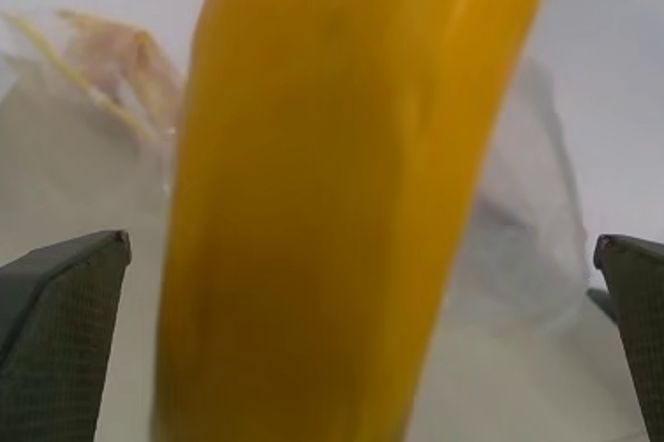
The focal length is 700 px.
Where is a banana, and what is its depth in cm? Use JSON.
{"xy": [353, 199], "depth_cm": 6.6}
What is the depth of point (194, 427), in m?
0.083
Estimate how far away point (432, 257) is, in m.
0.069
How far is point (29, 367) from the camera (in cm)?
6.8
